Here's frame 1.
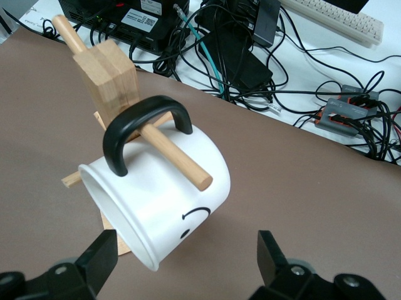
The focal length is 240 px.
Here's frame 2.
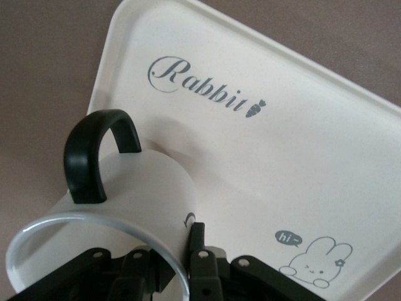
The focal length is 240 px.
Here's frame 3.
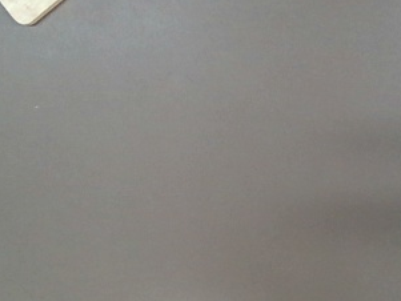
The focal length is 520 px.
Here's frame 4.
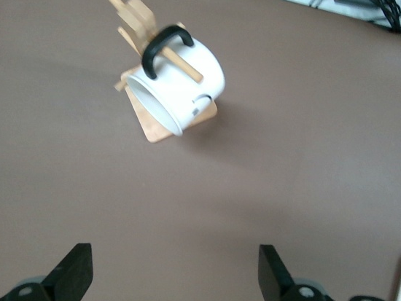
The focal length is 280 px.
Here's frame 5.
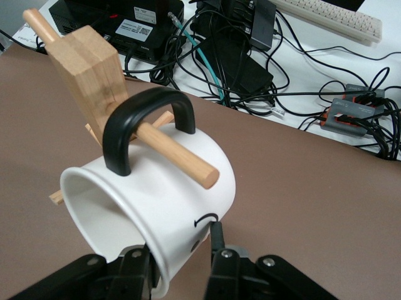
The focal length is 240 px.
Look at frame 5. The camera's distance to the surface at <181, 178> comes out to 13.9 centimetres.
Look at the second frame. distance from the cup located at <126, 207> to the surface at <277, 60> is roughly 13.3 centimetres
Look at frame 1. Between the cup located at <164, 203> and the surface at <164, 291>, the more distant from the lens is the surface at <164, 291>.
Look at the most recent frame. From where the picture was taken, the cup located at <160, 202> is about 12.7 centimetres away.
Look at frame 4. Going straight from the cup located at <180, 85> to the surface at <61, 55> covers 43.2 centimetres.
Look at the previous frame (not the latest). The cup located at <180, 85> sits 31.1 centimetres from the camera.
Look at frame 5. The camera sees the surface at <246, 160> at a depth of 48.3 centimetres.
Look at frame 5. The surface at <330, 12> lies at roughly 70.2 centimetres from the camera.
